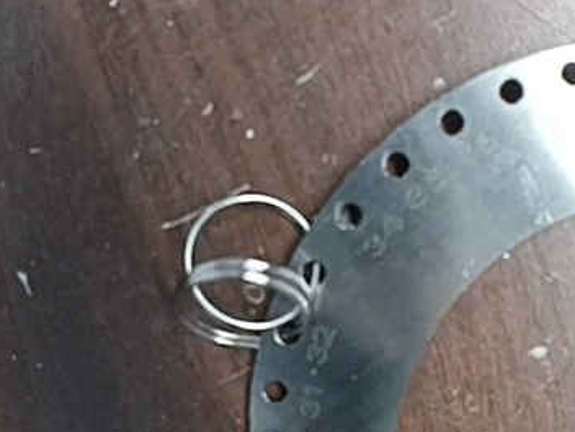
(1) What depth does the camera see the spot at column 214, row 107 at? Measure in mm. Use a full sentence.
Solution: Seen from the camera, the spot at column 214, row 107 lies at a depth of 97 mm.
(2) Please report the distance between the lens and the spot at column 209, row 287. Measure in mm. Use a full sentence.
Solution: The spot at column 209, row 287 lies at roughly 99 mm from the camera.
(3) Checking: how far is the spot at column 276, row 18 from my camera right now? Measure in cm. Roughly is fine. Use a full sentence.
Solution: From the viewpoint of this photo, the spot at column 276, row 18 is 9 cm away.
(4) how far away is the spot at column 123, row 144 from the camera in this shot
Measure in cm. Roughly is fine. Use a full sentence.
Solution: The estimated depth of the spot at column 123, row 144 from the camera is 10 cm.
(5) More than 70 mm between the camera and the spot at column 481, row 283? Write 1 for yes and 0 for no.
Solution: 1
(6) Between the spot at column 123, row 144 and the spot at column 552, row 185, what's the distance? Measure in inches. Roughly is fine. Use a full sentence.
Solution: The estimated distance from the spot at column 552, row 185 to the spot at column 123, row 144 is 3 in.
